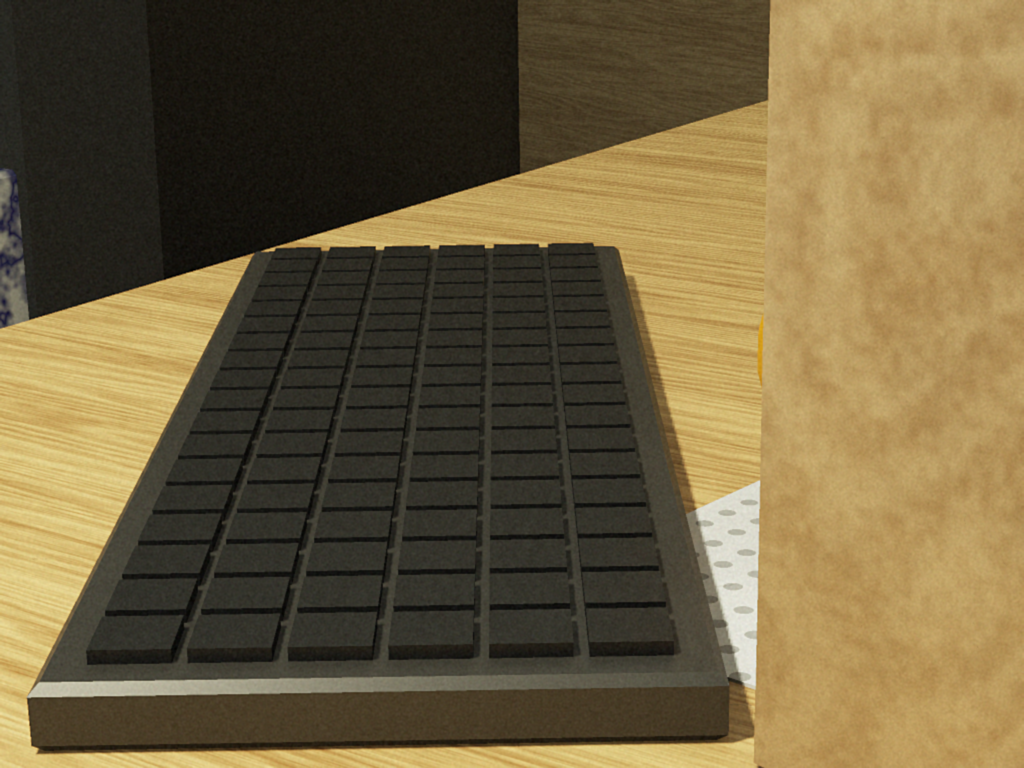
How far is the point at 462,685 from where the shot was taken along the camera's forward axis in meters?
0.37

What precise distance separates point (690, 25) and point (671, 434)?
11.805ft

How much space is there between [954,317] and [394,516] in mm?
174

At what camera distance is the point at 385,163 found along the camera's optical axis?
4315mm

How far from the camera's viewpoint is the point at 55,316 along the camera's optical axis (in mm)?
686

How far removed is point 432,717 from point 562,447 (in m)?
0.14

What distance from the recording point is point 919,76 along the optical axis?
12.27 inches

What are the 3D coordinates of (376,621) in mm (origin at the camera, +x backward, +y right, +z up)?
(-394, -26, -46)

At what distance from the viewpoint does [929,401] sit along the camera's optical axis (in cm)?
32.3

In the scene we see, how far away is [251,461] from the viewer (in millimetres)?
495

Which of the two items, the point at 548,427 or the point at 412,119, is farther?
the point at 412,119

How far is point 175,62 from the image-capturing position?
3934 mm

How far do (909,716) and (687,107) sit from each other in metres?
3.84

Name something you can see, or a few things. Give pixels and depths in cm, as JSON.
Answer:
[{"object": "keyboard", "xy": [400, 523], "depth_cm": 45.2}]

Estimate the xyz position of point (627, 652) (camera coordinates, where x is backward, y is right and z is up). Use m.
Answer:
(-0.382, 0.022, -0.051)

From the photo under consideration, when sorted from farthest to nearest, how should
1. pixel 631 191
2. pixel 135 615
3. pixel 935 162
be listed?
pixel 631 191, pixel 135 615, pixel 935 162

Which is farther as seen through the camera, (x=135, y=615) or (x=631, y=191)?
(x=631, y=191)

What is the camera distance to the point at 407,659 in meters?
0.38
